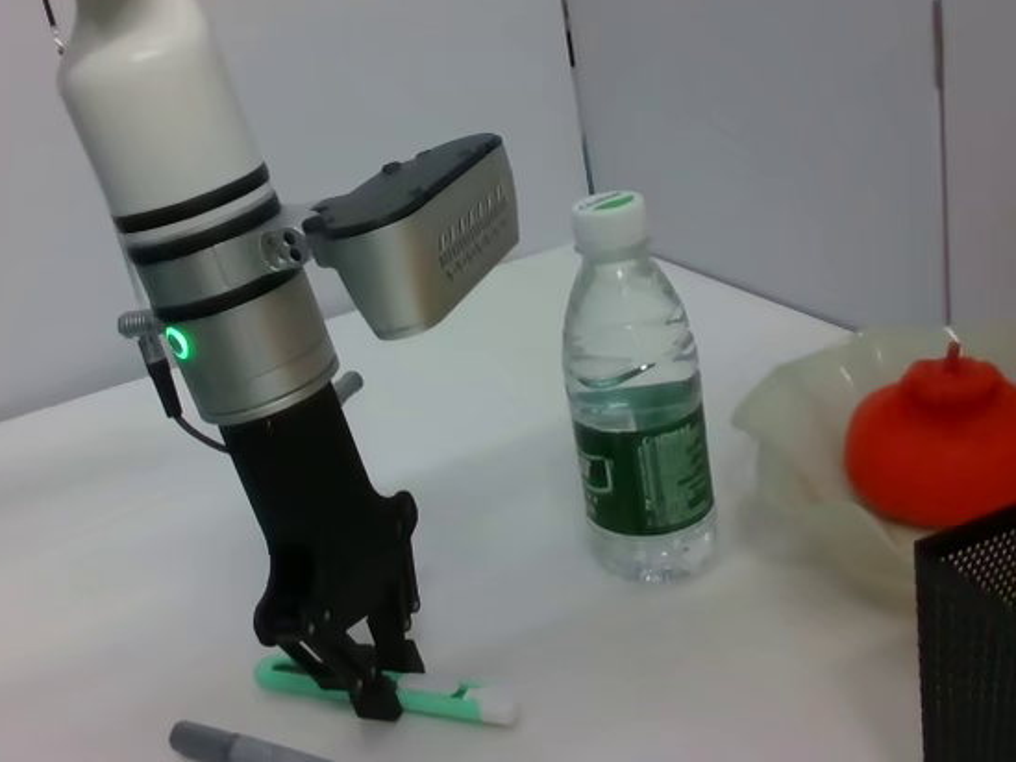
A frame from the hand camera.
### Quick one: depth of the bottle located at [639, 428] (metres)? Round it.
0.48

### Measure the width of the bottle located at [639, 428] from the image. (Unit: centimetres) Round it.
6

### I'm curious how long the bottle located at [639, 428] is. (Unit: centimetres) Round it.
18

